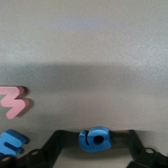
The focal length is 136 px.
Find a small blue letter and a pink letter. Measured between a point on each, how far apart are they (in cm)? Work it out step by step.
Small blue letter: at (95, 139), depth ≈ 14.5 cm
Pink letter: at (12, 101), depth ≈ 13.7 cm
Difference in the image plane ≈ 9.4 cm
Depth difference = 14.5 − 13.7 = 0.8 cm
Distance = √(difference in the image plane² + depth difference²) = √(9.4² + 0.8²) = 9.4 cm
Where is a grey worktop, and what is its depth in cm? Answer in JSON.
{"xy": [131, 52], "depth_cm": 13.6}
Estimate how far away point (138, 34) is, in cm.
13.4
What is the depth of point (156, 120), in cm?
14.4
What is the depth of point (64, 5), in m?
0.132
